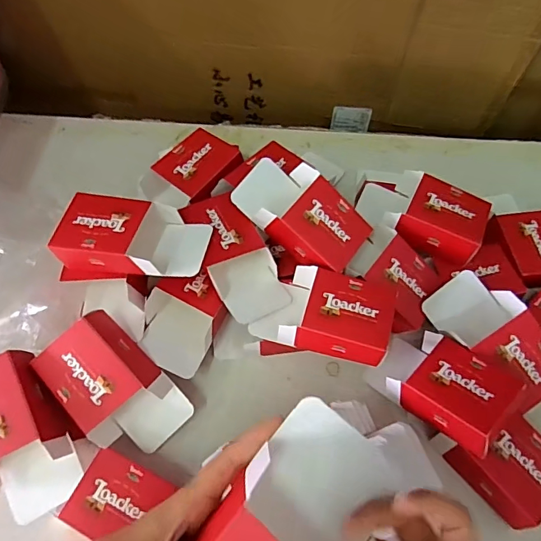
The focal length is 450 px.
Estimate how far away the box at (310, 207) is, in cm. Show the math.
Endpoints: (253, 166), (351, 259)
Physical span ≈ 17.0 cm
Span in pixels = √((351 - 253)² + (259 - 166)²) = 135 px
Depth = focal length · physical span / span in pixels = 450 · 17.0 / 135 = 56.7 cm
